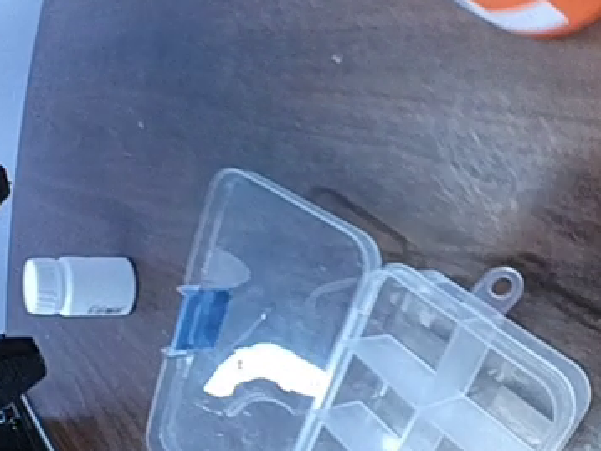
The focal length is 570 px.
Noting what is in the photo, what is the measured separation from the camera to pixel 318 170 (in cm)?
19.2

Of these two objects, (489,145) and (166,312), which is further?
(166,312)

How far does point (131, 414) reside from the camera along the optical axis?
0.308 meters

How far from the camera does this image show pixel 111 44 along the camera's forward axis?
364mm

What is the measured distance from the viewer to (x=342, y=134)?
18.5 cm

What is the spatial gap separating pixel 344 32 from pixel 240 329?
12.0cm

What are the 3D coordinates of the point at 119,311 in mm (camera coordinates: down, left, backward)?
(48, 101, -305)

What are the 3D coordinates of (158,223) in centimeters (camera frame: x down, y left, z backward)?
(-0.1, 7.3, -28.6)

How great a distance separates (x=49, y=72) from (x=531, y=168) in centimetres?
49.1

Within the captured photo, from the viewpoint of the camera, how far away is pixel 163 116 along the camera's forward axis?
290 millimetres

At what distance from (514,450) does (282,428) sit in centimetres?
9.7

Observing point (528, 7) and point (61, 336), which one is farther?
point (61, 336)

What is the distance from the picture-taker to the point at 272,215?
21.2cm

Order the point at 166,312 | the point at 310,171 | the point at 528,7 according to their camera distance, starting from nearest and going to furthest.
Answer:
the point at 528,7 → the point at 310,171 → the point at 166,312

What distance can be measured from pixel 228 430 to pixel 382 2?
0.177 m

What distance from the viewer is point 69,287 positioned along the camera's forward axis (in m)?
0.279

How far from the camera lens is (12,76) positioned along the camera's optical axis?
61.9cm

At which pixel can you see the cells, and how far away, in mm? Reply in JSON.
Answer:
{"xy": [464, 425], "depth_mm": 139}
